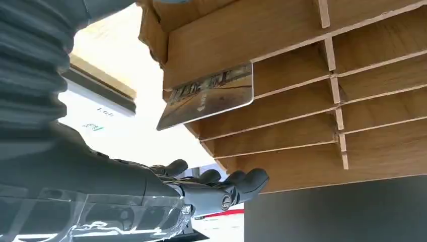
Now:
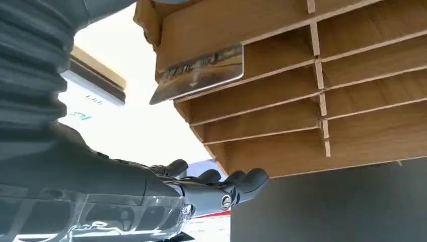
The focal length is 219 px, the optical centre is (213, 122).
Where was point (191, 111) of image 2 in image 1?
[201, 126]
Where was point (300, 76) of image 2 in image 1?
[314, 91]
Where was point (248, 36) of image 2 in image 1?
[258, 53]
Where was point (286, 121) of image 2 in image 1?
[300, 135]
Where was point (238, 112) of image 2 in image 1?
[250, 127]
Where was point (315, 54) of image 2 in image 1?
[330, 69]
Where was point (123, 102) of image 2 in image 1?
[133, 113]
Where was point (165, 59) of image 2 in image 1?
[172, 77]
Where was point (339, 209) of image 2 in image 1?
[359, 224]
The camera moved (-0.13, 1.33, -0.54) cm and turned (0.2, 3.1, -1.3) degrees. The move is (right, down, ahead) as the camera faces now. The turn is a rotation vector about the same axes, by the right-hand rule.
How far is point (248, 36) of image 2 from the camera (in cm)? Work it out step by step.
In image 1: (258, 53)
Lens distortion: small
Corrected for the turn = (258, 53) rotated by (-0.2, -3.1, 1.3) degrees = (247, 55)
Disparity in y = 55 - 36 = 19 px
Pixels from centre = 55 - 122 = -67 px
Depth = (focal length × move down - pixels from centre × move ahead) / disparity = (219 × 1.33 - (-67) × (-0.54)) / 19 = (291.27 - 36.18) / 19 = 255.09 / 19 = 13.4 cm
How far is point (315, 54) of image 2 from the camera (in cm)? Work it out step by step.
In image 1: (330, 69)
Lens distortion: small
Corrected for the turn = (330, 69) rotated by (-0.2, -3.1, 1.3) degrees = (316, 74)
Disparity in y = 74 - 54 = 20 px
Pixels from centre = 74 - 122 = -48 px
Depth = (focal length × move down - pixels from centre × move ahead) / disparity = (219 × 1.33 - (-48) × (-0.54)) / 20 = (291.27 - 25.92) / 20 = 265.35 / 20 = 13.3 cm
